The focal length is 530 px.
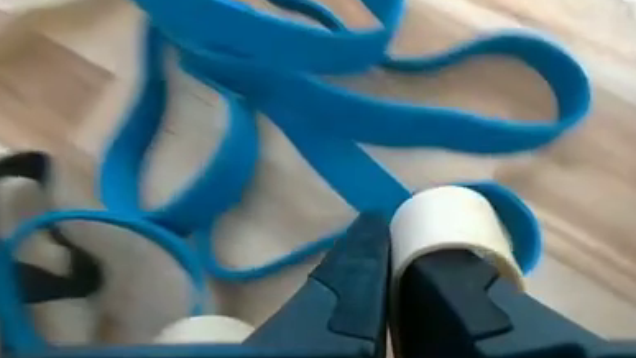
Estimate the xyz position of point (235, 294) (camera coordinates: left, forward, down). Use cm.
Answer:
(2.6, 17.2, 3.6)

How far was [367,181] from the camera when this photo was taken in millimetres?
158

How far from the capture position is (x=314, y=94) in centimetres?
15.7

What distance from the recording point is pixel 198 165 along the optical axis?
0.606ft

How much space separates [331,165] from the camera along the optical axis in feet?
0.527

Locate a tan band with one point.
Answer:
[454, 225]

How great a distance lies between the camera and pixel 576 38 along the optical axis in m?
0.178

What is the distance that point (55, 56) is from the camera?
0.673 ft

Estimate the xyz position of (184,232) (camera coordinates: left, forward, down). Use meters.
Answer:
(0.040, 0.164, 0.016)

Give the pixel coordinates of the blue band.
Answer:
(299,58)

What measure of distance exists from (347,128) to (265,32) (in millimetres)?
37

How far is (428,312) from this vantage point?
7.5cm

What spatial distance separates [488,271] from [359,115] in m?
0.087

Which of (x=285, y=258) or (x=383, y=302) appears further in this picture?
(x=285, y=258)

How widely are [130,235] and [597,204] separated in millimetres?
151

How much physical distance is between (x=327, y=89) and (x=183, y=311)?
0.273 feet

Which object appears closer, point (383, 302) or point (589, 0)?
point (383, 302)

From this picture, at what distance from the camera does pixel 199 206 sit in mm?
159

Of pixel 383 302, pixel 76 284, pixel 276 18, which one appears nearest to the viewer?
pixel 383 302
